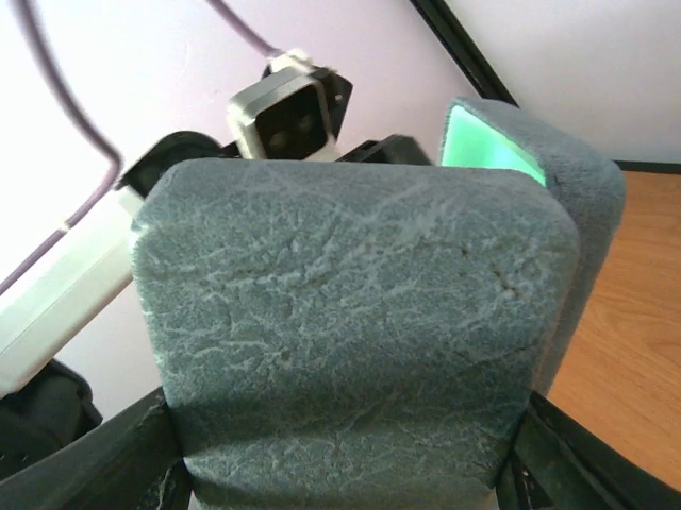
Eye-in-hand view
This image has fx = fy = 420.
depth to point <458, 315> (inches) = 2.4
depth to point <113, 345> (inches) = 24.6
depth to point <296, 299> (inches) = 2.4
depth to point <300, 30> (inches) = 23.6
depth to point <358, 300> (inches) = 2.4
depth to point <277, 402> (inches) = 2.8
